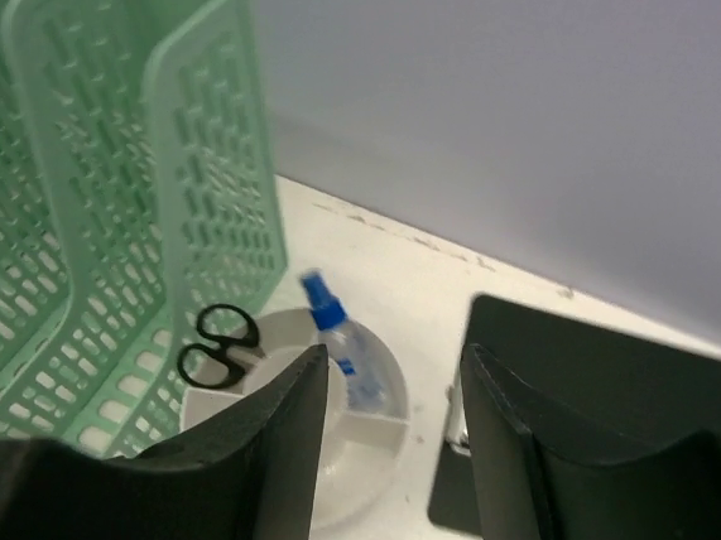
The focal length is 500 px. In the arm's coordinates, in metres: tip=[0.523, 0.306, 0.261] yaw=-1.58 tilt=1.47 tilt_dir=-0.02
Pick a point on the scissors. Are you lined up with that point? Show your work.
Scissors: pixel (249, 341)
Where the gripper would land if it went straight down: (348, 526)
Offset right in the image ≈ -0.079 m
Offset up in the image ≈ 0.100 m
Image right, in the arm's axes = (cos(yaw), sin(yaw)) = (cos(-1.58), sin(-1.58)) = (-0.009, -1.000)
Image up, in the arm's axes = (-sin(yaw), cos(yaw)) = (1.000, -0.009)
Move = offset right × image right + offset up × image up = -0.079 × (-0.009, -1.000) + 0.100 × (1.000, -0.009) = (0.101, 0.078) m
Target = tip + move = (0.523, 0.306) + (0.101, 0.078) = (0.624, 0.384) m
Distance to move = √(0.101² + 0.078²) = 0.128 m
Lined up (within 0.02 m)? 0.128 ≥ 0.02, so no
